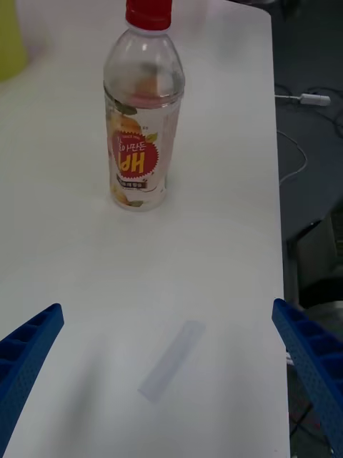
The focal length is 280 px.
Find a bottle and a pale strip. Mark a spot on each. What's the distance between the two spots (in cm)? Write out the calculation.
Bottle: pixel (141, 114), depth ~ 22.5 cm
Pale strip: pixel (172, 360), depth ~ 25.5 cm
Difference in the image plane ~ 21.2 cm
Depth difference = 25.5 - 22.5 = 3.0 cm
Total distance = sqrt(difference in the image plane**2 + depth difference**2) = sqrt(21.2**2 + 3.0**2) = 21.4 cm
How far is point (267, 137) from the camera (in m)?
0.444
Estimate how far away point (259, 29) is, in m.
0.652
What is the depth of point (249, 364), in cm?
26.2
